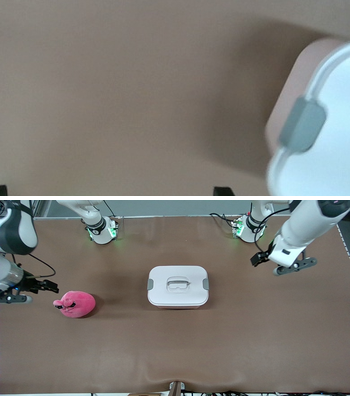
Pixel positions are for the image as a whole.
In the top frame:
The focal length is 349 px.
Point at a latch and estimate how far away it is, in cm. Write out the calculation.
Position in the image: (300, 124)
Edge pixels: (288, 153), (316, 100)
Size in pixels = sqrt((316 - 288)^2 + (153 - 100)^2) = 60 px
Physical size ≈ 6.9 cm
Depth = focal length * physical size / size in pixels = 349 * 6.9 / 60 = 40.1 cm
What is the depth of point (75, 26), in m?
0.56
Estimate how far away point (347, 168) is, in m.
0.40
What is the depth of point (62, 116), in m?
0.61
